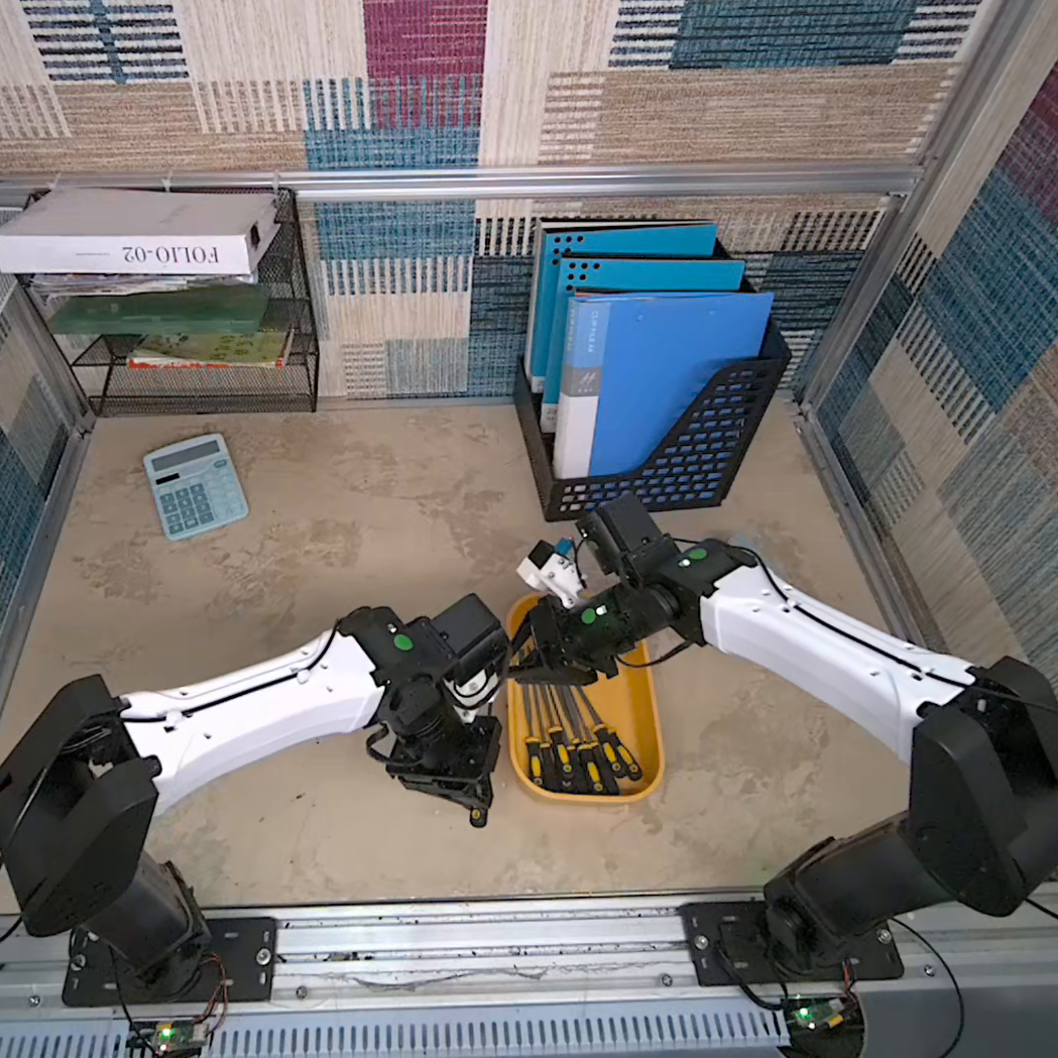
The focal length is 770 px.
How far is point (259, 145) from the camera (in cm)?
93.3
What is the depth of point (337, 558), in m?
1.052
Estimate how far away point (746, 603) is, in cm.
58.1
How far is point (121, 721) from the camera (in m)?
0.458
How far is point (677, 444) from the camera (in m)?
0.987
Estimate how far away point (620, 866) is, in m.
0.807
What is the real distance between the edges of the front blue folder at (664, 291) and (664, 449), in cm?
19.9
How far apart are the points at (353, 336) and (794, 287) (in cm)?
65.5
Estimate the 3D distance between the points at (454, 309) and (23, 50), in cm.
61.5
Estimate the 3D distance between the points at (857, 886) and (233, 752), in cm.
48.4
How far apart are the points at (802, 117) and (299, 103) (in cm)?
60.2
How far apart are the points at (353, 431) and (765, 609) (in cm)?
75.1
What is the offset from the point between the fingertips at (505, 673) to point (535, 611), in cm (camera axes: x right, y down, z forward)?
2.5, -7.2, -4.1
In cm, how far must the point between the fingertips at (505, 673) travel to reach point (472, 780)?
15.9
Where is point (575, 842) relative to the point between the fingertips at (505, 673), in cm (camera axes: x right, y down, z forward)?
7.7, 18.8, 1.8
